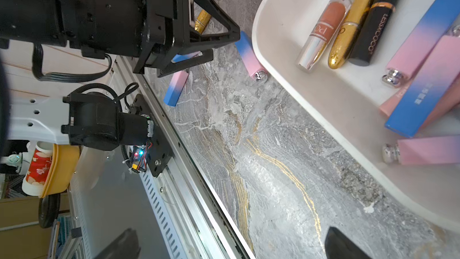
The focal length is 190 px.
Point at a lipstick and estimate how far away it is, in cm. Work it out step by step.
Location: (383, 8)
Edge pixels: (369, 12), (388, 20)
Apparent size = sqrt((388 - 369)^2 + (20 - 12)^2) = 21 px
Actual size ≈ 1.8 cm
Distance = focal length * actual size / apparent size = 190 * 1.8 / 21 = 16.3 cm
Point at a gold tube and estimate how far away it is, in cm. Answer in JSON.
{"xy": [202, 20], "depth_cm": 34.5}
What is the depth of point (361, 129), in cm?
19.4
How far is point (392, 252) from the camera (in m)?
0.172
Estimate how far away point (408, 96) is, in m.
0.152
